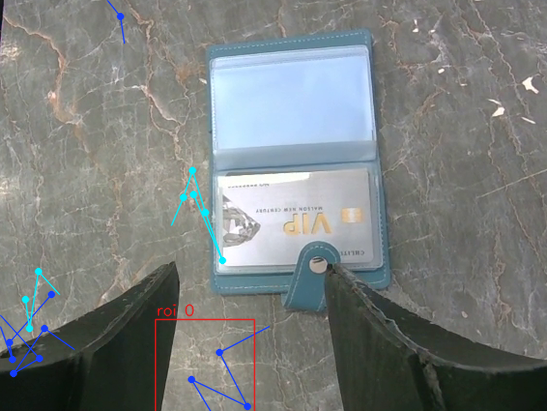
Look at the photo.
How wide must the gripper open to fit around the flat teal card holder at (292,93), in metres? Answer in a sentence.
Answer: From the image, the width of the flat teal card holder at (292,93) is estimated at 0.101 metres.
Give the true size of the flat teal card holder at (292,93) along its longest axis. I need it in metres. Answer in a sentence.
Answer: The actual length of the flat teal card holder at (292,93) is close to 0.167 metres.
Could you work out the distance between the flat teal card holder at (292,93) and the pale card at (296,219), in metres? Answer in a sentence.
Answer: Between the flat teal card holder at (292,93) and the pale card at (296,219), the distance is 0.076 metres.
